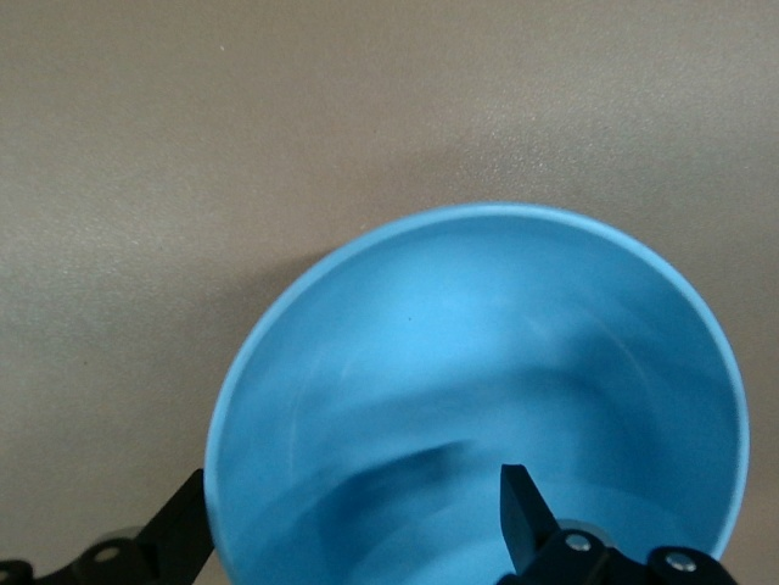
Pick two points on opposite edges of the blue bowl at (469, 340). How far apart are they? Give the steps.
Physical size ≈ 13.4 cm
Edges: (220, 394), (743, 394)
Size in pixels = 743 - 220 = 523 px
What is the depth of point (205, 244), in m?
0.155
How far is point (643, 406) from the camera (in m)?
0.147
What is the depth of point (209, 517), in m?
0.116
